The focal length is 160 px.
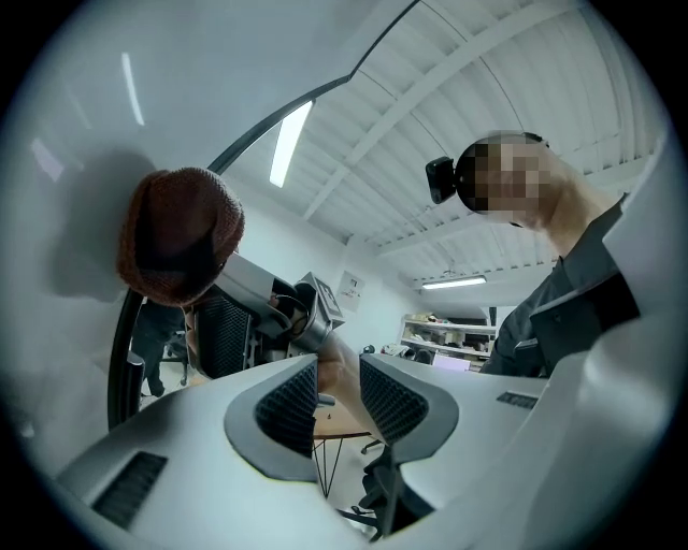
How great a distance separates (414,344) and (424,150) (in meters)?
3.37

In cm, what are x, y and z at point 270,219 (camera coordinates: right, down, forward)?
(-105.7, -77.6, 231.6)

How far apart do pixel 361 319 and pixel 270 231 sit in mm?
2079

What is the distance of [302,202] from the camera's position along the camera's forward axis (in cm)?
250.0

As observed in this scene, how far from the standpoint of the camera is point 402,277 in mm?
3628

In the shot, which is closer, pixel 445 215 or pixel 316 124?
pixel 316 124

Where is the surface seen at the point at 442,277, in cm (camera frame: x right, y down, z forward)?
(225.3, 16.2, 321.5)

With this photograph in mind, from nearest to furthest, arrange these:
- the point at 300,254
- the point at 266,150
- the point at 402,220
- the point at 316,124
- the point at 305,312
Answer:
the point at 305,312 < the point at 316,124 < the point at 266,150 < the point at 402,220 < the point at 300,254

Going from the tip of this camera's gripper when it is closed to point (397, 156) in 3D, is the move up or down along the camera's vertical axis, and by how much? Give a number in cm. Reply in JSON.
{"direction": "up", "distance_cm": 116.2}

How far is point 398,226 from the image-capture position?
7.547 feet

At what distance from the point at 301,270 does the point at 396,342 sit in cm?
250.4

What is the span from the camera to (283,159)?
1337 millimetres

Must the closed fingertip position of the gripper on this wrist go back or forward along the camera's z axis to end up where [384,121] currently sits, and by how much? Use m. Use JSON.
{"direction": "forward", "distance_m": 0.874}

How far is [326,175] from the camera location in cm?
185.5

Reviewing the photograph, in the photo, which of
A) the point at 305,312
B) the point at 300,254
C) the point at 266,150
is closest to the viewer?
the point at 305,312

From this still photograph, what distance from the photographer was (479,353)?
1899 millimetres

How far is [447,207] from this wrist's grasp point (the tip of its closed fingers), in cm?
214.5

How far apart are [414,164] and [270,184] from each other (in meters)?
2.07

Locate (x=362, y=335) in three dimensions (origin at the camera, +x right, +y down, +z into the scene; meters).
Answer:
(0.409, 1.157, 2.734)

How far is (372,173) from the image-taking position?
1.63m

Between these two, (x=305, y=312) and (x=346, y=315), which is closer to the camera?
(x=305, y=312)

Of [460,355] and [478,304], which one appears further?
[478,304]

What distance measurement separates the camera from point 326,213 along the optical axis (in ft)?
8.54

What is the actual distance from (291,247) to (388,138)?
6.278ft

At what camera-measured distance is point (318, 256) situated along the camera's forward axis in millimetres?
2672

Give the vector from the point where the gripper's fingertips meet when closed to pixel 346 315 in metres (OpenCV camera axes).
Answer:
(0.107, 0.681, 2.477)

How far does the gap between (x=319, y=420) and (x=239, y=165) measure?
10.187 ft
